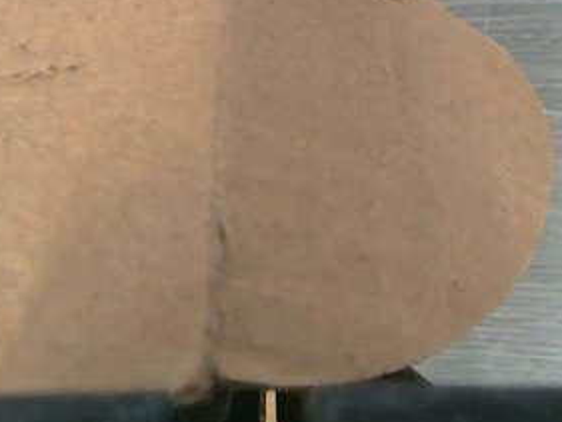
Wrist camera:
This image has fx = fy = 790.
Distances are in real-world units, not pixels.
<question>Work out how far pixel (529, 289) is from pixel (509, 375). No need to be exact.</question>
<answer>about 4 centimetres</answer>
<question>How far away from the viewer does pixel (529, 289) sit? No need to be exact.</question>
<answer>about 32 centimetres</answer>
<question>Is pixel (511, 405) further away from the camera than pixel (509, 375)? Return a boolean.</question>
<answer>false</answer>
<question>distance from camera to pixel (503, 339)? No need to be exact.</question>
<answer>about 32 centimetres</answer>
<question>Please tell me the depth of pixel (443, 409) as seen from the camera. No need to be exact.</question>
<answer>about 3 centimetres</answer>
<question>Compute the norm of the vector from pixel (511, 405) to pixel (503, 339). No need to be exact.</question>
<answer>about 30 centimetres</answer>
